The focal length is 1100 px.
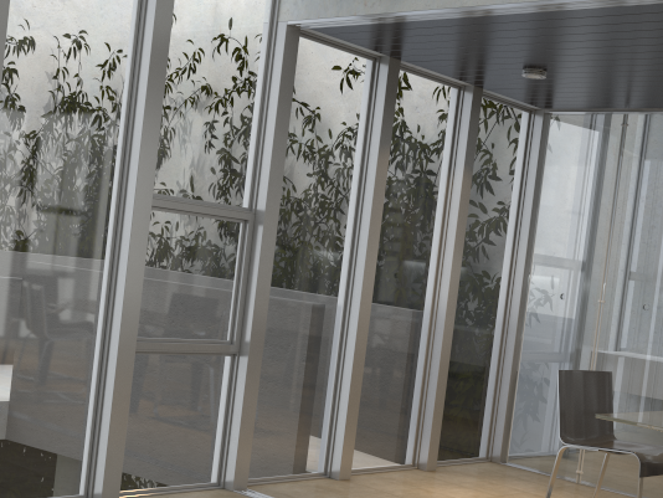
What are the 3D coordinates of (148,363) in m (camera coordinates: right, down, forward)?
(-0.98, 0.62, 5.91)

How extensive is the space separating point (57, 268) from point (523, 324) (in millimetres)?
4032

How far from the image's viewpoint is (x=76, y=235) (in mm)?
5527

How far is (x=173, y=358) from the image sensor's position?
6037 mm

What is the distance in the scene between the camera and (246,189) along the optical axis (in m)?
6.34

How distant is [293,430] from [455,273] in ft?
5.59

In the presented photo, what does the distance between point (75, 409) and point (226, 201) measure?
56.9 inches

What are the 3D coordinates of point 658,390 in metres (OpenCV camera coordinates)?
(2.26, 0.98, 7.51)

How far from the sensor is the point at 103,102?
5.59 meters

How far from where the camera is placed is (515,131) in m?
8.27

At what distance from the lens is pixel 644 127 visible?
7.74m

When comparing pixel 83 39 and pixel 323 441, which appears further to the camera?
pixel 323 441

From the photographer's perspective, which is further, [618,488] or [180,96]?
[618,488]

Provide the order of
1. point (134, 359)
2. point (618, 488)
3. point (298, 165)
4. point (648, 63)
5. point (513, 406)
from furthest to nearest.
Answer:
point (513, 406) > point (618, 488) > point (298, 165) > point (648, 63) > point (134, 359)

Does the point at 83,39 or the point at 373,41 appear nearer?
the point at 83,39

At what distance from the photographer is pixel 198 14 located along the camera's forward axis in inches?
236

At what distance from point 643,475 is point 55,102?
3586 mm

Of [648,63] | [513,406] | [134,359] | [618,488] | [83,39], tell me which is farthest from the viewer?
[513,406]

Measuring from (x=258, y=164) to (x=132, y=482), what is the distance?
192 cm

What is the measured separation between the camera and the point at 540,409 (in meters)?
8.12

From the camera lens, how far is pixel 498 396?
27.4 feet

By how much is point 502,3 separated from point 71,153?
2214 millimetres

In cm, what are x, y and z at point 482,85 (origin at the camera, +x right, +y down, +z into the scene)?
(103, -112, 757)
